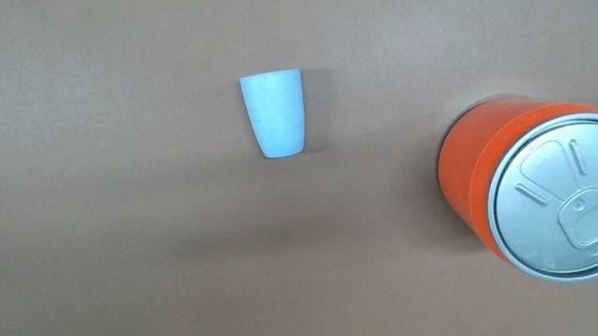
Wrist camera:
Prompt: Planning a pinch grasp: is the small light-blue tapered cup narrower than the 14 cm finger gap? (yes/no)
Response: Yes.

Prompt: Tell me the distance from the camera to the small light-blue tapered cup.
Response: 49.4 cm.

